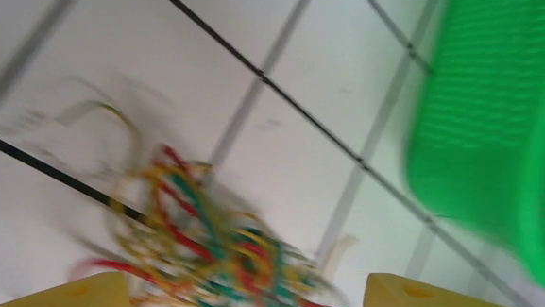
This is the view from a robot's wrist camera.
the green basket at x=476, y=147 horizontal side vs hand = right
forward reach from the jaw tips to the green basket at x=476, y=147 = 13.4 cm
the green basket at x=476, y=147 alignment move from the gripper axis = 14.0 cm right; 2.3 cm down
